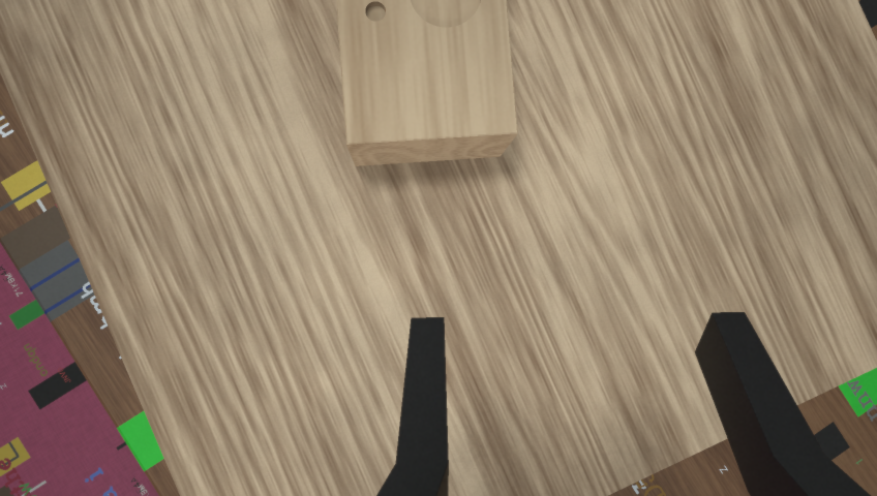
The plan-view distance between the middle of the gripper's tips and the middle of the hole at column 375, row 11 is 0.126 meters.
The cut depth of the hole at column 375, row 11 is 0.004 meters.
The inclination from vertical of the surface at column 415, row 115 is 90 deg.
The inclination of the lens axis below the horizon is 86 deg.
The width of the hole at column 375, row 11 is 0.008 meters.
